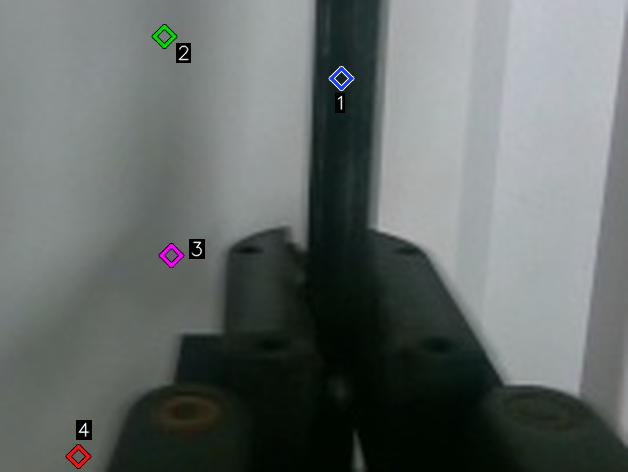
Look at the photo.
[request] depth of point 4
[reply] 12.3 cm
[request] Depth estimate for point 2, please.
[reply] 12.0 cm
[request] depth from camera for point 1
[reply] 8.6 cm
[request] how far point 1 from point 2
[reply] 4.5 cm
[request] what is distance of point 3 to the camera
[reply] 12.3 cm
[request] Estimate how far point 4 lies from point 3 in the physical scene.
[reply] 3.8 cm
